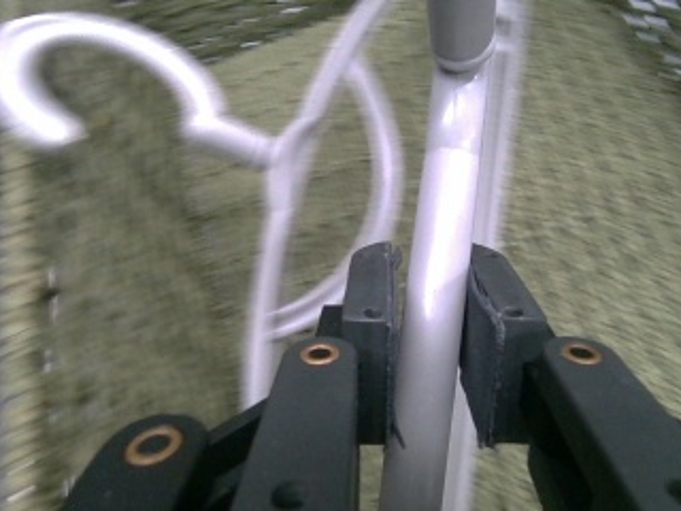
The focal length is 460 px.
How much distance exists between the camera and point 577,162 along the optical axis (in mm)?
217

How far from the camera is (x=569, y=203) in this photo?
8.30 inches

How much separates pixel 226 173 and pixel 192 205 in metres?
0.025

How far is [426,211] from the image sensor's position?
0.330 feet

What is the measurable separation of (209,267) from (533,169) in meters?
0.167

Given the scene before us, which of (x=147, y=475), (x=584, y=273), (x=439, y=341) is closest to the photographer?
(x=147, y=475)

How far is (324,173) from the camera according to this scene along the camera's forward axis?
0.799ft

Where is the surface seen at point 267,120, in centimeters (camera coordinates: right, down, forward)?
(-4.1, -7.6, 26.3)

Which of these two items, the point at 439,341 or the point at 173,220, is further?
the point at 173,220

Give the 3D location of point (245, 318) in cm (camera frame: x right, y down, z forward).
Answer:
(-4.5, 3.0, 22.4)

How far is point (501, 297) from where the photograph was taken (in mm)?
83

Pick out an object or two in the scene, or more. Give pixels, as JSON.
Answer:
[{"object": "hanger", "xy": [437, 320]}, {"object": "hook", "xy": [5, 77]}]

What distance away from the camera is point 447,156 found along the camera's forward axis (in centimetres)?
10.3

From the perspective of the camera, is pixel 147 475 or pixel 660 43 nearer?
pixel 147 475

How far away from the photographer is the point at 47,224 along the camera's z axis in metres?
0.132

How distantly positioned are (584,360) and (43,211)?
0.138 meters

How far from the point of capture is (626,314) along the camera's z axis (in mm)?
188

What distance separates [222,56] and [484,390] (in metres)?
0.272
